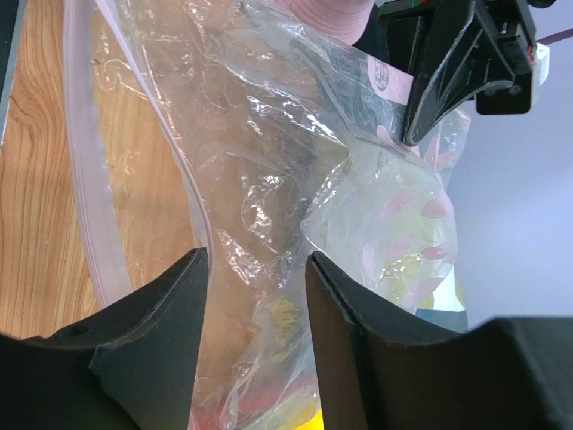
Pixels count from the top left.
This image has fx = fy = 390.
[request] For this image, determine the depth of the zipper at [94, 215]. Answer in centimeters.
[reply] 28.7 cm or so.
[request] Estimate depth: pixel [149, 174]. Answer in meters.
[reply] Close to 0.333 m.
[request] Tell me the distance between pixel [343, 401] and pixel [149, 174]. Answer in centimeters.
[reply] Around 28.9 cm.
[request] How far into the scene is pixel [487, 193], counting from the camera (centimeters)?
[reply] About 73.4 cm.
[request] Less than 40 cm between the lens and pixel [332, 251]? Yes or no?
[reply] yes
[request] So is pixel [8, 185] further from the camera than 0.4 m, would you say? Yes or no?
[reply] no
